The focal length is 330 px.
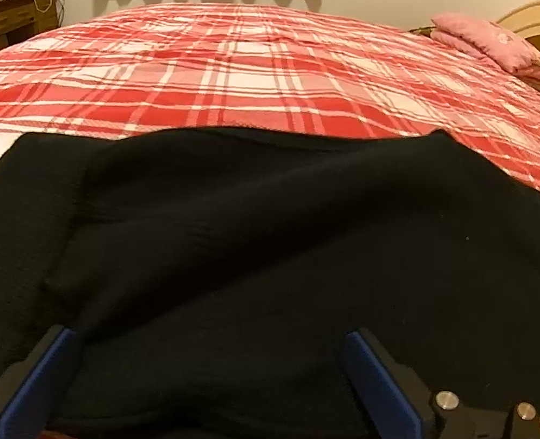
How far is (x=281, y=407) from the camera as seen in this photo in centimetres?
9.1

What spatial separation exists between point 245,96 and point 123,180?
0.159m

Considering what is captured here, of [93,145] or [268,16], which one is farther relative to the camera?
[268,16]

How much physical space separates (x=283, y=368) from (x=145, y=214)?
7.6 centimetres

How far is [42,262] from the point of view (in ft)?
0.320

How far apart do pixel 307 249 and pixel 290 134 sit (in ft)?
0.224

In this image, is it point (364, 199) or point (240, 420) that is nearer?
point (240, 420)

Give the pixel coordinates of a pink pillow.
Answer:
(489,42)

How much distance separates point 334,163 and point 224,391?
10.5 centimetres

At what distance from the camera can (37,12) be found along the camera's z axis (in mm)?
1451

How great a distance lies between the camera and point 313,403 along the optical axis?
0.093 metres

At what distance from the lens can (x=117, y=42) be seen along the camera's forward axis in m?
0.407

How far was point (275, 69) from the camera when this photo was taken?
33.0cm

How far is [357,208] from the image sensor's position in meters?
0.141

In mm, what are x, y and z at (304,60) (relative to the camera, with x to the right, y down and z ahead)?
(50, -198, 380)

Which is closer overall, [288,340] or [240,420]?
[240,420]

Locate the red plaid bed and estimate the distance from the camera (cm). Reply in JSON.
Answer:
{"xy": [192, 73], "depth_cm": 29.8}

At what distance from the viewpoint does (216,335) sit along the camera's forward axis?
0.337 ft

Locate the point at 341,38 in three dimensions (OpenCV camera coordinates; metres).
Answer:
(0.165, -0.377, 0.612)
